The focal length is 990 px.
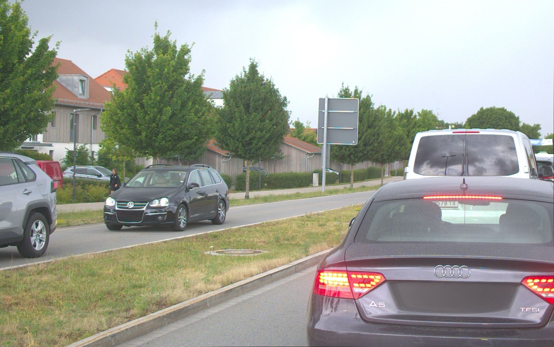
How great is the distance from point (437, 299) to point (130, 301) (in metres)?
5.62

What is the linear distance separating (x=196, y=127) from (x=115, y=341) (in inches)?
1193

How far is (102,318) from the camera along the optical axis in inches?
353

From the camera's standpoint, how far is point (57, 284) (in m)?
11.4

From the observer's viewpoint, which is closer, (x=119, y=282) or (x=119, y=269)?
(x=119, y=282)

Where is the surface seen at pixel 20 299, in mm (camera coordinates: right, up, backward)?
(-2598, -1307, -10096)

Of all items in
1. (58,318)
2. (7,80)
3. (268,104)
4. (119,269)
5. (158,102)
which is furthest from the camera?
(268,104)

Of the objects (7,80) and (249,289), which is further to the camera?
(7,80)

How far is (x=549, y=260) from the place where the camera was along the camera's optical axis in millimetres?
5045

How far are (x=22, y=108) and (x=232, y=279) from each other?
54.5ft

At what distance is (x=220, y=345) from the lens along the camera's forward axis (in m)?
8.30

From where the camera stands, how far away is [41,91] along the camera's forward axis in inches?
1071

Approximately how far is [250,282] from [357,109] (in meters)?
49.4

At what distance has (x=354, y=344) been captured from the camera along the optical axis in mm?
5236

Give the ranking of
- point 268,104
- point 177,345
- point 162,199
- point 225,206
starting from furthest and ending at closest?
1. point 268,104
2. point 225,206
3. point 162,199
4. point 177,345

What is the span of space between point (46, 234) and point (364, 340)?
11072mm

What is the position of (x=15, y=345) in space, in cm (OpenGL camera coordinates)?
(-207, -139, -790)

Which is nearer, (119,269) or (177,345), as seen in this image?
(177,345)

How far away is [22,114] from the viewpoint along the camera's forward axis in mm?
26676

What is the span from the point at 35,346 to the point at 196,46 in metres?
32.5

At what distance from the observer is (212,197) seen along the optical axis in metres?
22.7

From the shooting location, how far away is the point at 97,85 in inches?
3117

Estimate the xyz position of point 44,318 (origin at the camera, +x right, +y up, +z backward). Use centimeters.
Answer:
(-213, -136, -912)
